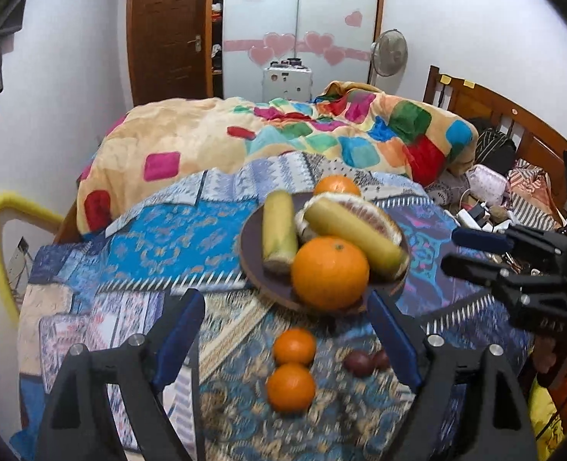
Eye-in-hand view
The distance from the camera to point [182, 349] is 7.8 centimeters.
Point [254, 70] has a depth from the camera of 164.9 centimeters.
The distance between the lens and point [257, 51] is 154.2 centimeters.
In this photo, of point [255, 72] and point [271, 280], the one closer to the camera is point [271, 280].
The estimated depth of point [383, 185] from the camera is 40.4 centimeters.
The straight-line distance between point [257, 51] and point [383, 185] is 184.8 centimeters.
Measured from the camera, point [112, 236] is 41.8 centimeters away.
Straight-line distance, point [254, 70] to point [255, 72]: 1.5 centimeters.
